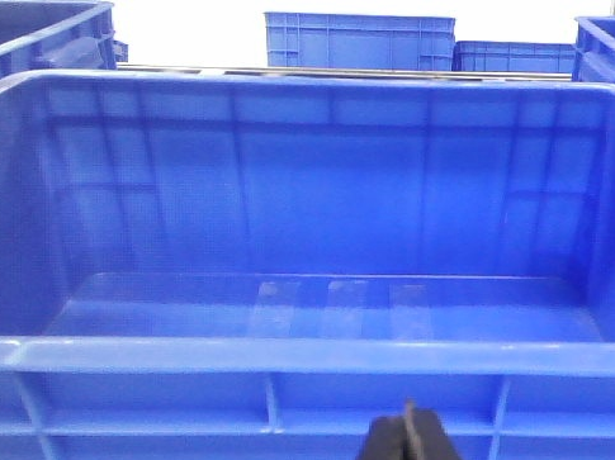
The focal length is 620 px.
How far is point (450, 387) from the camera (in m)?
0.187
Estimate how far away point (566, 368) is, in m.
0.177
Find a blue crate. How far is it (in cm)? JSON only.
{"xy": [302, 38], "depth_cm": 142.1}
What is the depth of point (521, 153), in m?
0.469
